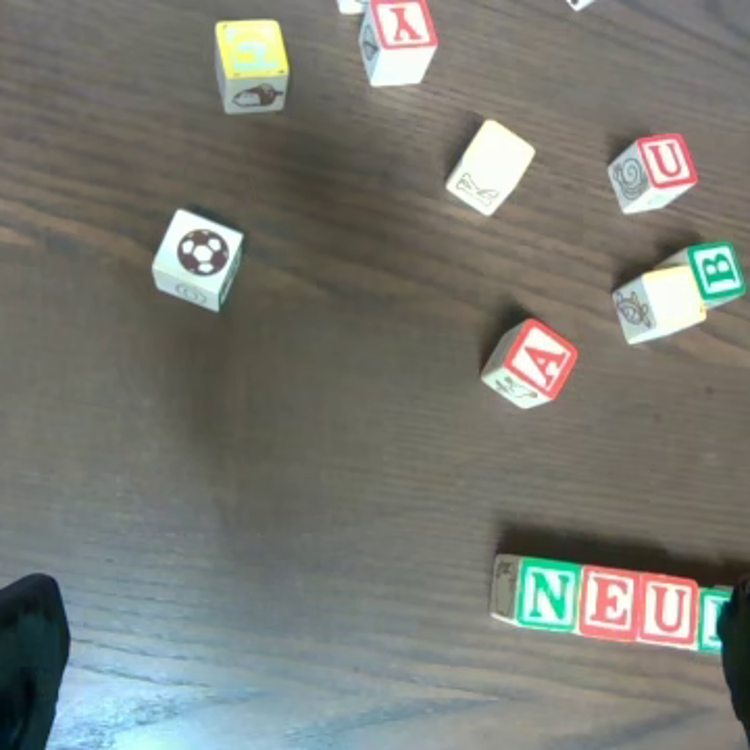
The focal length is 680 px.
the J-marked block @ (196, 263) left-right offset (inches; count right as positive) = -3.2
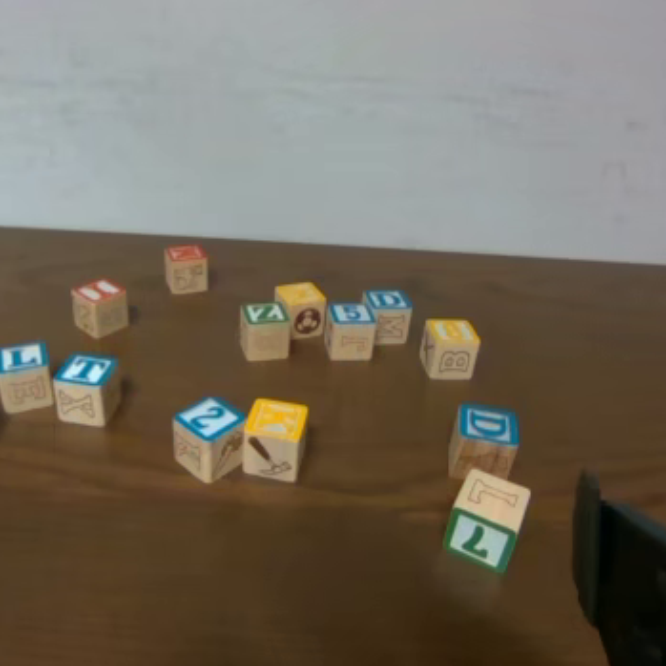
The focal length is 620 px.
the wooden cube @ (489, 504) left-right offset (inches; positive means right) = 4.2
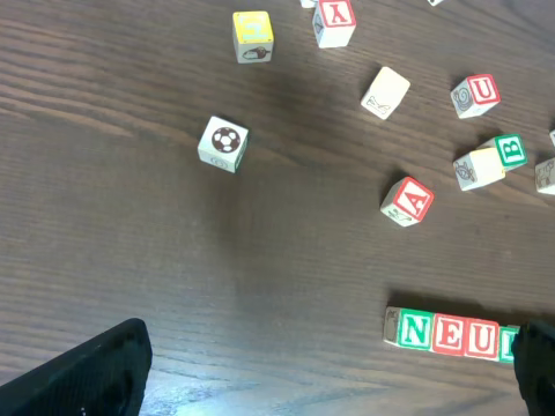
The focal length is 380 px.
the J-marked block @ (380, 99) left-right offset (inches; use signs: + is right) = 1.9
